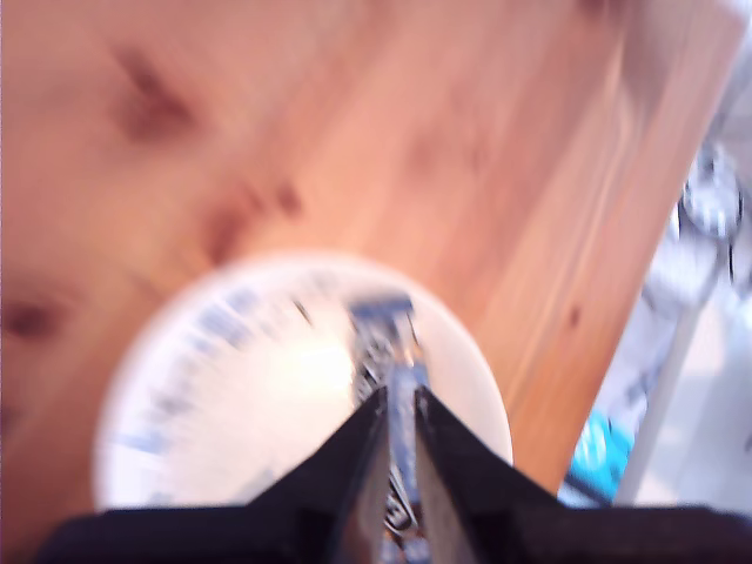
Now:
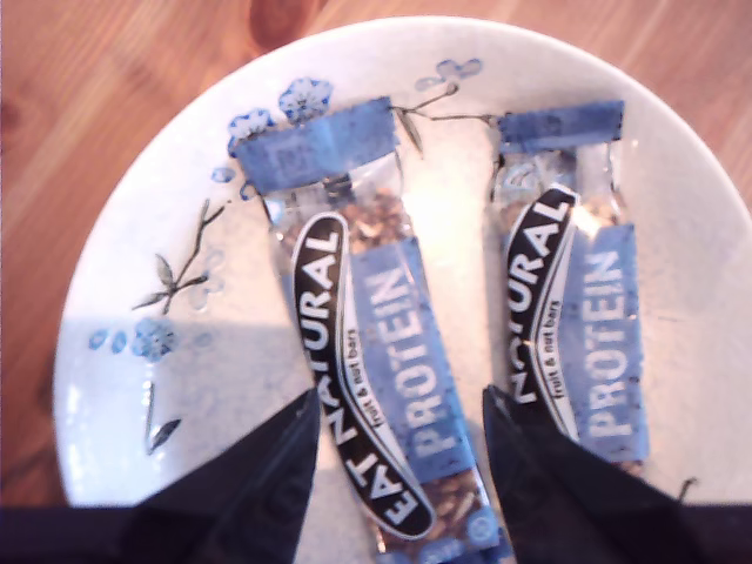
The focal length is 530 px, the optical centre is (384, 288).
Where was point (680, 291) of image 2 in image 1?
[462, 403]
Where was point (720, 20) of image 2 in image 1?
[485, 238]
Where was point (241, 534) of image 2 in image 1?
on the gripper
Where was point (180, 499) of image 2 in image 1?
on the gripper
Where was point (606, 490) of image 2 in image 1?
on the gripper
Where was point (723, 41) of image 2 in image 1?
[487, 250]
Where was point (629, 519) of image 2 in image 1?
on the gripper
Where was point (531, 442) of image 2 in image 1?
on the gripper
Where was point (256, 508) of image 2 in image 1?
on the gripper
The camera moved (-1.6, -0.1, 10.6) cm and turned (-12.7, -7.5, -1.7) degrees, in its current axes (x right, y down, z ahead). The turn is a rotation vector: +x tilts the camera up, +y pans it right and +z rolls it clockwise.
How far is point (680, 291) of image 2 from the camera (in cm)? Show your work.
Match in image 1: (462, 403)
Lens distortion: small
Corrected for the turn = (462, 403) rotated by (12.7, 7.5, 1.7) degrees = (530, 288)
Shift in x = 530 - 680 = -150 px
Pixels from centre = 530 - 384 = 146 px
Depth = (focal length × move right - pixels from centre × move ahead) / shift = (530 × (-1.6) - 146 × 10.6) / (-150) = (-848 - 1547.6) / (-150) = -2395.6 / (-150) = 16.0 cm
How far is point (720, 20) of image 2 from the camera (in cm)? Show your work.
Match in image 1: (485, 238)
Lens distortion: small
Corrected for the turn = (485, 238) rotated by (12.7, 7.5, 1.7) degrees = (570, 115)
Shift in x = 570 - 720 = -150 px
Pixels from centre = 570 - 384 = 186 px
Depth = (focal length × move right - pixels from centre × move ahead) / shift = (530 × (-1.6) - 186 × 10.6) / (-150) = (-848 - 1971.6) / (-150) = -2819.6 / (-150) = 18.8 cm
